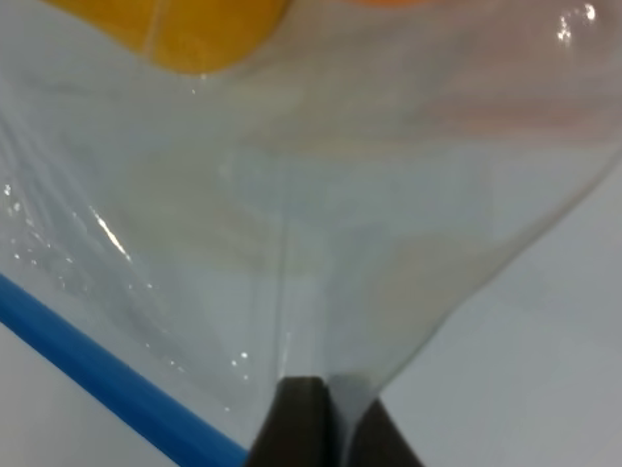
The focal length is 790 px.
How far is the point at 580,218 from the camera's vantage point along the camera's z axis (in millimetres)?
157

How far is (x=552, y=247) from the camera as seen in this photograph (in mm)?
160

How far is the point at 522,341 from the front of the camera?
164mm

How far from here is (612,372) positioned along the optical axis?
0.153 metres

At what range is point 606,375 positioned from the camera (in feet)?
0.505

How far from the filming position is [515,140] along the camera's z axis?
17.3cm

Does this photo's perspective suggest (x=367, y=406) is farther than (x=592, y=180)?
No

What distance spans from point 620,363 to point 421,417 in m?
0.045

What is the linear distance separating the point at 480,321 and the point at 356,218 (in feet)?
0.140

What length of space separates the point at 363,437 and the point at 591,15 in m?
0.106

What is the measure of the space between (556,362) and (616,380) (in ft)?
0.038

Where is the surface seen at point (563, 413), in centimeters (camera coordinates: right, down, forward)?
(5.0, 3.5, 15.9)

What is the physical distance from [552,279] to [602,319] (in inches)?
0.48

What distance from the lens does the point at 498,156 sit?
0.175 metres

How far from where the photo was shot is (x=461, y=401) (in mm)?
172

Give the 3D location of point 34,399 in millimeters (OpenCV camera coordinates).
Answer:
(-96, 57, 275)

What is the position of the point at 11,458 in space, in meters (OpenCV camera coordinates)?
(-0.107, 0.080, 0.283)

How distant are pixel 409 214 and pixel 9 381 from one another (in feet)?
0.567

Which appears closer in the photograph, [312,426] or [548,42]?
[312,426]

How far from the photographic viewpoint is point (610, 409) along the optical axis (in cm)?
15.3

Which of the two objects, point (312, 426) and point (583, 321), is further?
point (583, 321)
